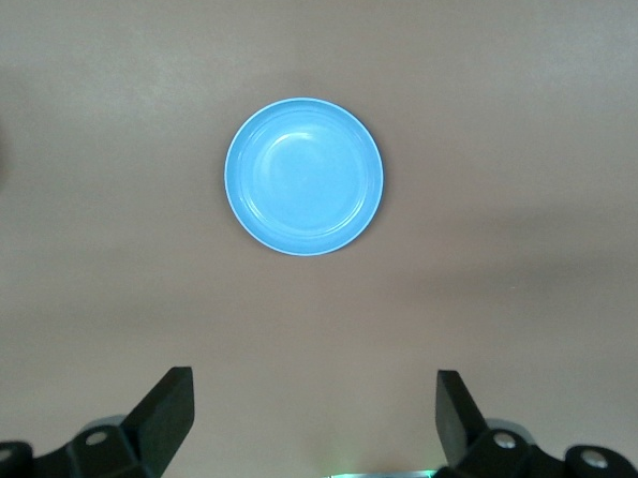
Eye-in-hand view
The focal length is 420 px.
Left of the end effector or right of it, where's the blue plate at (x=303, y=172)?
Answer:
Going by the photo, left.
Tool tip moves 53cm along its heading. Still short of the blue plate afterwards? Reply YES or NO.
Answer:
NO
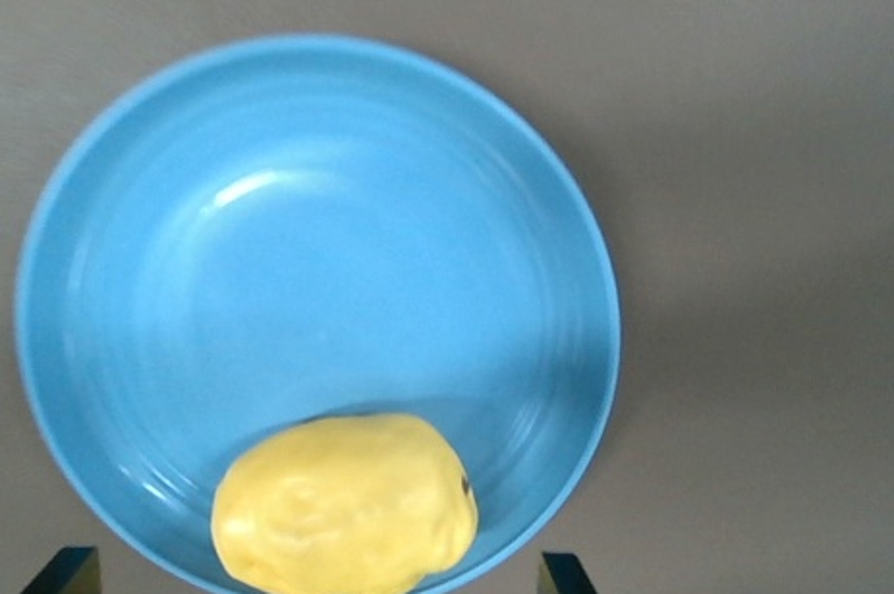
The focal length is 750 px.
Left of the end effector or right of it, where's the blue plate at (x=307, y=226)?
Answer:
Going by the photo, left.
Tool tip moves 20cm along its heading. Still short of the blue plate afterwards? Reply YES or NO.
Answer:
NO
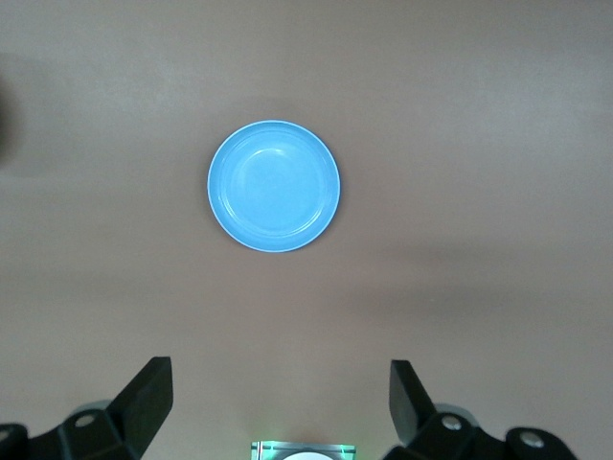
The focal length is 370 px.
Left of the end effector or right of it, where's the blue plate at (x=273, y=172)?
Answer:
Going by the photo, left.
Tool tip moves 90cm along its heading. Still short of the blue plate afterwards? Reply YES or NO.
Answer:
NO
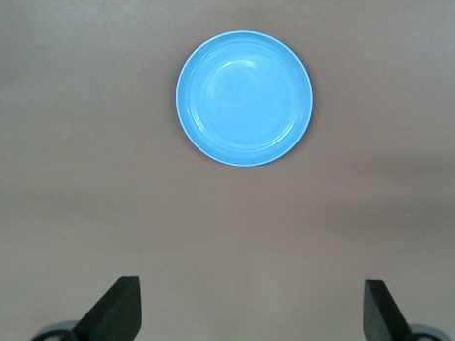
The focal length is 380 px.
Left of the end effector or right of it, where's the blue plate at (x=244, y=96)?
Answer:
Going by the photo, left.
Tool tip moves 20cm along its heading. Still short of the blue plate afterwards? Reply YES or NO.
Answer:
YES
